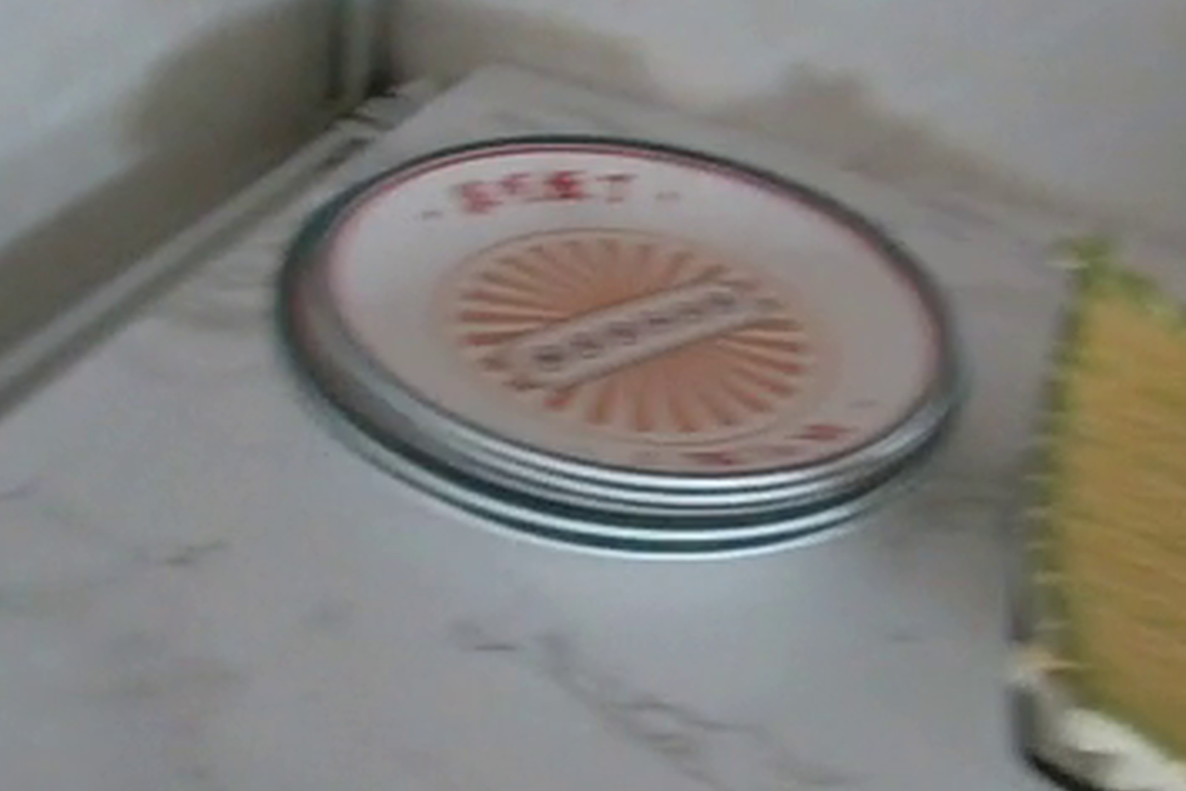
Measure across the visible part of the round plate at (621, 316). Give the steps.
Actual size ≈ 18.2 cm
Opposite edges: (308, 308), (951, 334)
Size in pixels = sqrt((951 - 308)^2 + (334 - 308)^2) = 644 px
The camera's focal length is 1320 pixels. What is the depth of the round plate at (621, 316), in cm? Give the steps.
Depth = focal length * actual size / size in pixels = 1320 * 18.2 / 644 = 37.3 cm
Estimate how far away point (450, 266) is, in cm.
39.0
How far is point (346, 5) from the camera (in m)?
0.59
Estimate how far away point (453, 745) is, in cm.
28.5
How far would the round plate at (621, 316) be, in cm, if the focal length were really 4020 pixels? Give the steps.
Depth = focal length * actual size / size in pixels = 4020 * 18.2 / 644 = 113.6 cm
